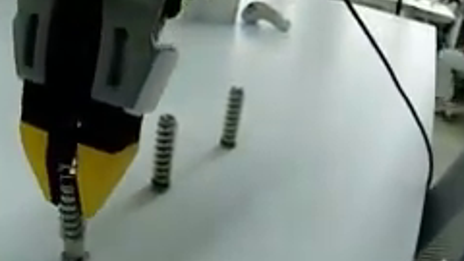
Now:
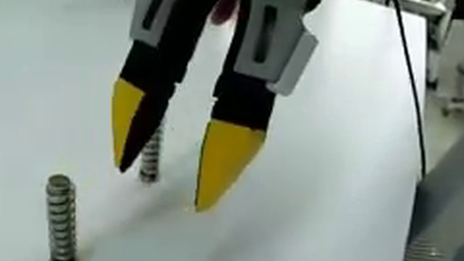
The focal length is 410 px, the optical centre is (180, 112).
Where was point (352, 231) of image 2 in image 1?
[359, 236]
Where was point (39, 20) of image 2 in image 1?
hidden
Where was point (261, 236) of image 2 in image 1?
[268, 241]
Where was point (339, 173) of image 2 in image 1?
[346, 179]
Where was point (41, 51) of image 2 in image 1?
hidden
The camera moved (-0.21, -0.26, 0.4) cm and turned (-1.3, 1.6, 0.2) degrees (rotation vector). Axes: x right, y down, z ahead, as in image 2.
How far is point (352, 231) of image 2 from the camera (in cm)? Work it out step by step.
In image 1: (359, 236)
Lens distortion: too large to triangulate
Depth by eye ≈ 26.7 cm
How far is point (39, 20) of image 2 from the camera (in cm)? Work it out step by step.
In image 1: hidden, so can't triangulate
Depth by eye ≈ 73.1 cm
